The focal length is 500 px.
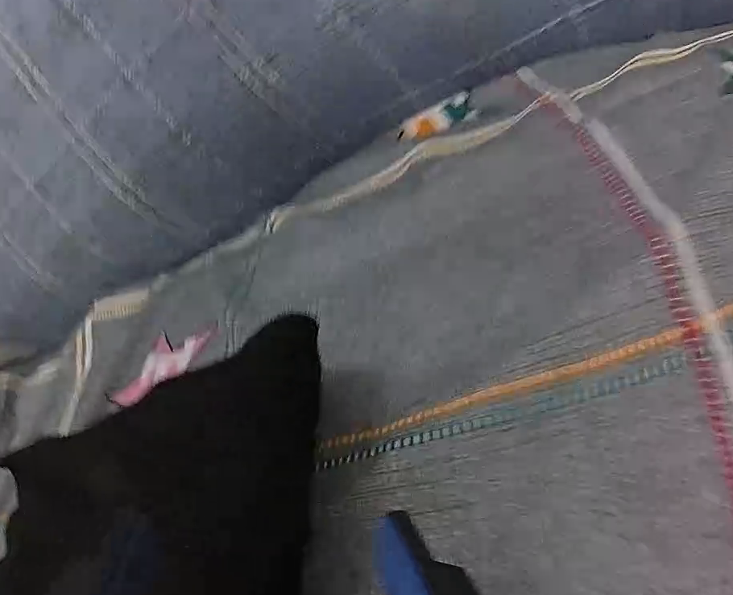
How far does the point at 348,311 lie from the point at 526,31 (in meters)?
0.274

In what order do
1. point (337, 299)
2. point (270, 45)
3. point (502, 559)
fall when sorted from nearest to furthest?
point (502, 559), point (337, 299), point (270, 45)

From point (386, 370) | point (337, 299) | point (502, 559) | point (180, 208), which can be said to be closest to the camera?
point (502, 559)

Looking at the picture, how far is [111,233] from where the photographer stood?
419 mm

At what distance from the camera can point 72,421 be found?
1.150 ft

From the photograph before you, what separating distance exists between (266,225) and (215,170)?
69 mm

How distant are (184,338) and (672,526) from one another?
0.320 m

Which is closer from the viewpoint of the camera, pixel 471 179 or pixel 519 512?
pixel 519 512

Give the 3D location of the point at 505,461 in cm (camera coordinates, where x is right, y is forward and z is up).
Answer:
(5.4, 17.4, -5.9)

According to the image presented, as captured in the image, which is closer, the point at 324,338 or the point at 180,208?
the point at 324,338

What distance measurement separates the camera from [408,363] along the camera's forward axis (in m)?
0.224

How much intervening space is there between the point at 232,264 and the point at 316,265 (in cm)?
9.3

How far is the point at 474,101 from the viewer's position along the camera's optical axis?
356 millimetres

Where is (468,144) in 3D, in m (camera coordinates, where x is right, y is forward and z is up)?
(0.070, 0.317, 0.103)

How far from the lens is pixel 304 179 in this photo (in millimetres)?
408

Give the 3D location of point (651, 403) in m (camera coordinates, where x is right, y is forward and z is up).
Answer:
(0.108, 0.161, -0.033)

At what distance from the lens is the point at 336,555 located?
18.0cm

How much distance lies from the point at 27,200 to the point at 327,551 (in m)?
0.430

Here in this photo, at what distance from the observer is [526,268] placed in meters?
0.227

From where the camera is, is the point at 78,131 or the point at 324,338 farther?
the point at 78,131

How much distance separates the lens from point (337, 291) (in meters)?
0.283

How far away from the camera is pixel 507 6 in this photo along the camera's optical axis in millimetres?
331

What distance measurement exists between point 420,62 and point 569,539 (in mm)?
336
